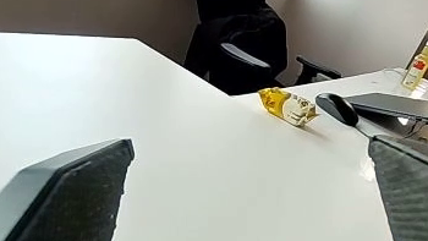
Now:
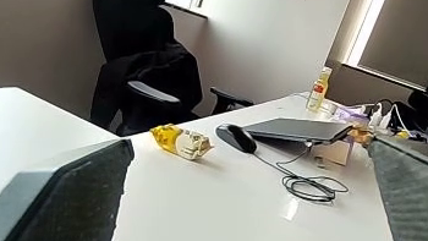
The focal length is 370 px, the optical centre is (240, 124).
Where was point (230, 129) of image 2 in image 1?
[332, 98]
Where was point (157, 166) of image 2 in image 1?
[266, 128]
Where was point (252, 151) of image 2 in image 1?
[354, 124]
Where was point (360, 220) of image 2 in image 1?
out of view
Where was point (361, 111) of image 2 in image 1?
out of view
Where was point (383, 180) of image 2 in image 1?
on the gripper
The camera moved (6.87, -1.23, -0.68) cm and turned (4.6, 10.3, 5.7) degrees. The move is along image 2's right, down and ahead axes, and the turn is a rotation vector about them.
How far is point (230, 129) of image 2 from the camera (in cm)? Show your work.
Same point in image 1: (332, 98)
Lens distortion: small
With the camera's turn undone = (332, 98) rotated by (-4.6, -10.3, -5.7) degrees = (262, 123)
Parallax in x = 262 − 230 = 32 px
Pixels from centre = 262 − 240 = 22 px
Depth = (focal length × move right − pixels from centre × move ahead) / parallax = (370 × 6.87 − 22 × (-0.68)) / 32 = (2541.9 − (-14.96)) / 32 = 2556.86 / 32 = 79.9 cm
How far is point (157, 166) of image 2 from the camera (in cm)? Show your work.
Same point in image 1: (266, 128)
Lens distortion: small
With the camera's turn undone = (266, 128) rotated by (-4.6, -10.3, -5.7) degrees = (201, 159)
Parallax in x = 201 − 157 = 44 px
Pixels from centre = 201 − 240 = -39 px
Depth = (focal length × move right − pixels from centre × move ahead) / parallax = (370 × 6.87 − (-39) × (-0.68)) / 44 = (2541.9 − 26.52) / 44 = 2515.38 / 44 = 57.2 cm
